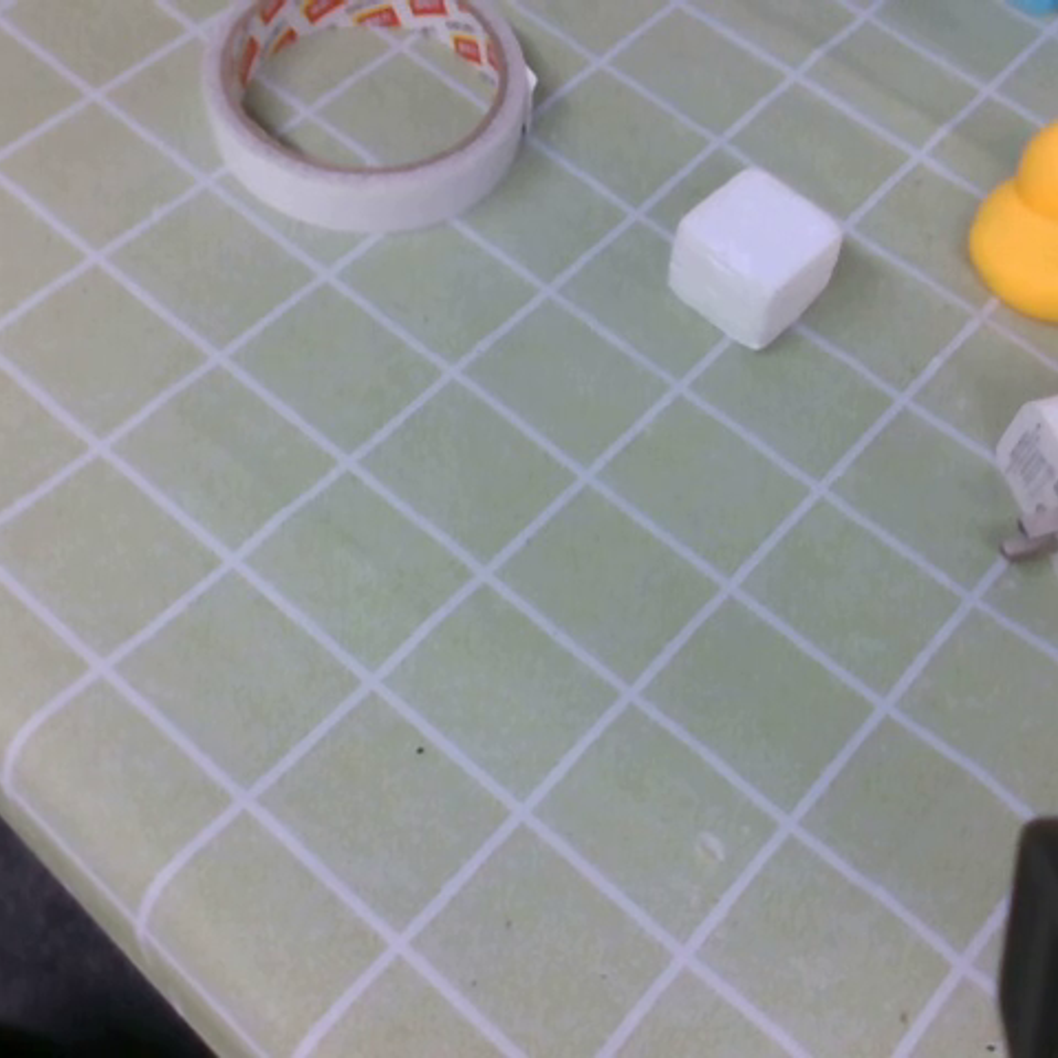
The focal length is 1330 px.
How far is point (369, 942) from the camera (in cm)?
29.7
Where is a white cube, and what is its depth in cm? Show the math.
Pixel: (754, 252)
Endpoints: (705, 315), (799, 195)
Apparent span = √((799 − 705)² + (315 − 195)²) = 152 px
Actual span ≈ 4.2 cm
Depth = focal length × actual span / apparent span = 1330 × 4.2 / 152 = 36.8 cm
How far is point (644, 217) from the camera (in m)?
0.41
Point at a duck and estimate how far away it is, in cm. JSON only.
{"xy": [1050, 236], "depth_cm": 38.4}
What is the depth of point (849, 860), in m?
0.31
